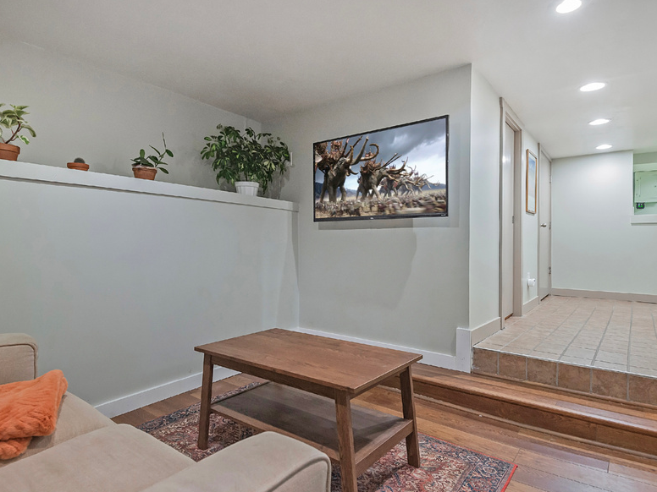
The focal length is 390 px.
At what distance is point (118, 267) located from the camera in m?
2.42

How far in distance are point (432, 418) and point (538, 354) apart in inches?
36.6

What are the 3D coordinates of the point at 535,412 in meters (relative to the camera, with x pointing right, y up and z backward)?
(1.22, -0.99, -2.34)

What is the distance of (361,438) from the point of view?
1.65 meters

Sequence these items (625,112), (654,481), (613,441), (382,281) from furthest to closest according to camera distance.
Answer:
(625,112)
(382,281)
(613,441)
(654,481)

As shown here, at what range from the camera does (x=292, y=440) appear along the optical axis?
76cm

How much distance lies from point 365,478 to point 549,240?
5.37m

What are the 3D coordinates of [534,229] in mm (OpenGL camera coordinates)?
(2620, 202, -5121)

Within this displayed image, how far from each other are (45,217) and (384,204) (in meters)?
2.32

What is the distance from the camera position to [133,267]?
2495 millimetres

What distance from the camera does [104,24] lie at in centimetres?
227

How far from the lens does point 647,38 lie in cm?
255

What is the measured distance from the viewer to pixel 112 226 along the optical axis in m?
2.39

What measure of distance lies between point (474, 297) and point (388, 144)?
1379 millimetres

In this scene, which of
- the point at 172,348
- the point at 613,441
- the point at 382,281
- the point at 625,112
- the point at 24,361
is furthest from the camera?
the point at 625,112

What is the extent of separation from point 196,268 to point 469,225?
2025 mm

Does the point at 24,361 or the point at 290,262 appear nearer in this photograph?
the point at 24,361

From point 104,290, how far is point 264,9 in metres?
1.87

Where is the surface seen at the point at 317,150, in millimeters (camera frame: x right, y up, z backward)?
(-110, 863, -3618)

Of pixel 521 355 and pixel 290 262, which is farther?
pixel 290 262

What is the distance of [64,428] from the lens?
1230 mm

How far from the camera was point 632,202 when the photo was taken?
5.55m

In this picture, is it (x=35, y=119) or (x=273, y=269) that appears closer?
(x=35, y=119)
